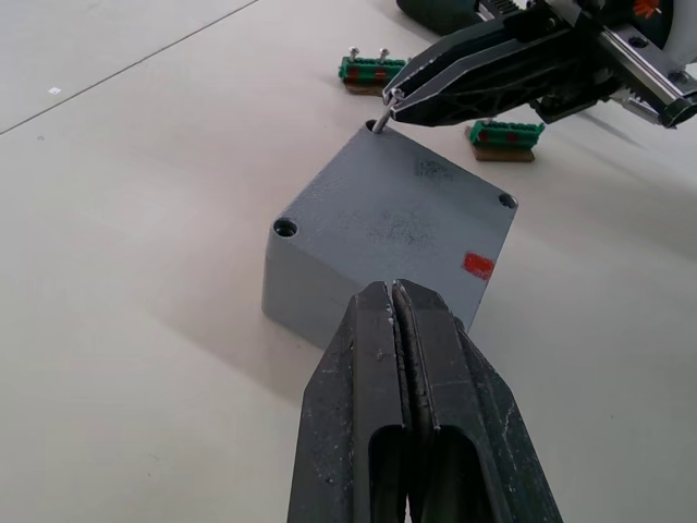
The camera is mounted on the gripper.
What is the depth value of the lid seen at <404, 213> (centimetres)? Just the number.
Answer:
15.4
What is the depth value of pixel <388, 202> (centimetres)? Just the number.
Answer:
15.5
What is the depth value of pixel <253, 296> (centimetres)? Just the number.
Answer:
18.1
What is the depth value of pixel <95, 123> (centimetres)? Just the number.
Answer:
21.4
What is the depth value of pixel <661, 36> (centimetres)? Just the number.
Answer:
15.4
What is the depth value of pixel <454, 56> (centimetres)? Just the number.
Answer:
16.3
